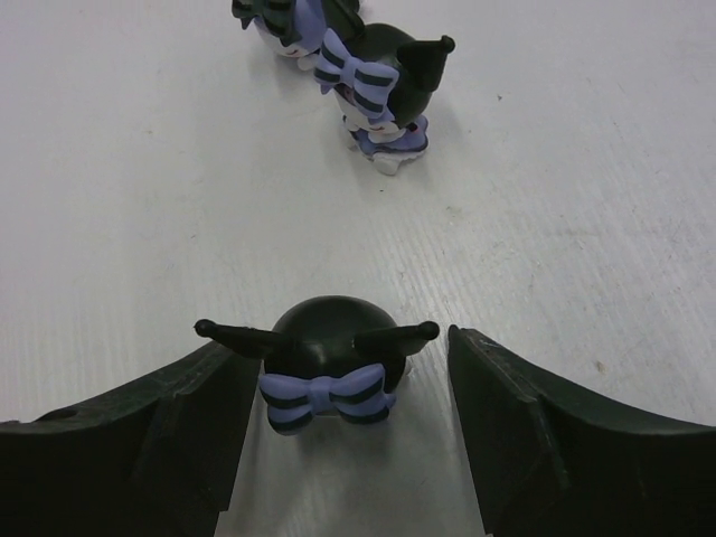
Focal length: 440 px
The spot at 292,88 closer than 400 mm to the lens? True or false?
true
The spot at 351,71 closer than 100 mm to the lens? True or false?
false
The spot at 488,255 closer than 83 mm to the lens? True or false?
false
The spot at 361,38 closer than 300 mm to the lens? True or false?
true
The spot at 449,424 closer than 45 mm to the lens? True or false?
false
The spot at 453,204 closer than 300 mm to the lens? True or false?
true
